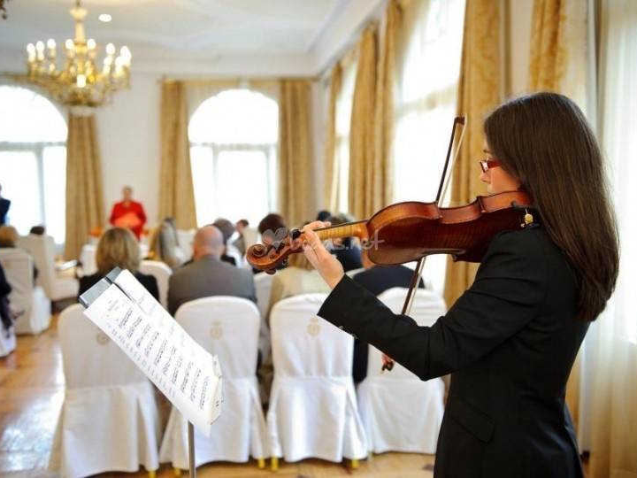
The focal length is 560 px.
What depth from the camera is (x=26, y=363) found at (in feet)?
16.1

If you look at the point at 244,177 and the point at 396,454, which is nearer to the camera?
the point at 396,454

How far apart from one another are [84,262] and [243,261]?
7.83 ft

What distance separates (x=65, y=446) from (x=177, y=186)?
7109 millimetres

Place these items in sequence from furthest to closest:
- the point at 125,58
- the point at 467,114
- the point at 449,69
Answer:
the point at 125,58 > the point at 449,69 > the point at 467,114

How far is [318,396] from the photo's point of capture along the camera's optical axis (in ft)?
9.50

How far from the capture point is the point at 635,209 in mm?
2546

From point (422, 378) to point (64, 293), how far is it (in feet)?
22.1

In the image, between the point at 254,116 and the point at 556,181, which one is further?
the point at 254,116

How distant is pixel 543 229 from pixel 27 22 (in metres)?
8.35

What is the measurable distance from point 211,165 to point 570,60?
7.80 meters

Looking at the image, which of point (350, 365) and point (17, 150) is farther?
point (17, 150)

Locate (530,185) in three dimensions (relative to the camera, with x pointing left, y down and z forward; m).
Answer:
(-0.40, -0.10, 1.06)

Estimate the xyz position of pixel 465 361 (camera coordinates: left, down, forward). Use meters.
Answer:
(-0.27, 0.22, 1.03)

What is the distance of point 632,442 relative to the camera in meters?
2.49

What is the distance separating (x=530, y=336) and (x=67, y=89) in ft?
19.3

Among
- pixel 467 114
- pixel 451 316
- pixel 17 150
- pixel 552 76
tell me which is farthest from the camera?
pixel 17 150

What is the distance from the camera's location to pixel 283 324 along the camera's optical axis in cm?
280

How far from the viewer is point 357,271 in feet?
11.6

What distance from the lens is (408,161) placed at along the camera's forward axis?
5510 millimetres

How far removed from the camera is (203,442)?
114 inches

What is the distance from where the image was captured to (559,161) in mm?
1041

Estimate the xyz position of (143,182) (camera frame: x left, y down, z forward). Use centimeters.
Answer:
(297, -96, 961)
